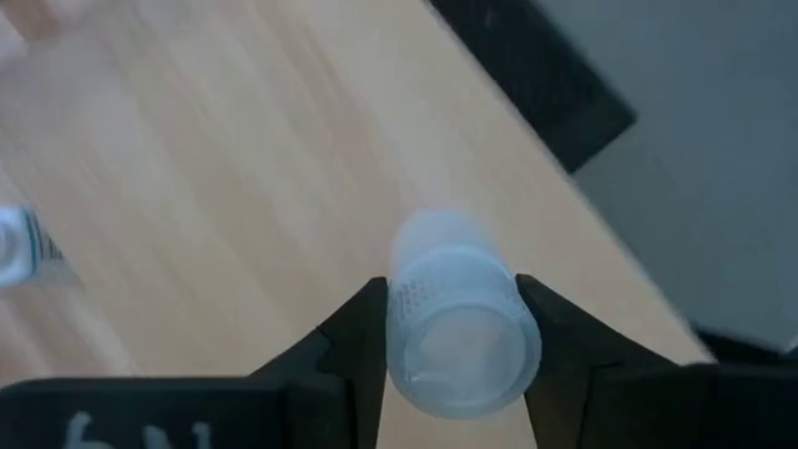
Q1. What direction, left or right, puts the gripper in line with the small translucent bottle at (29, 250)?
A1. left

Q2. distance from camera to the small translucent bottle at (29, 250), in millimetres?
A2. 262

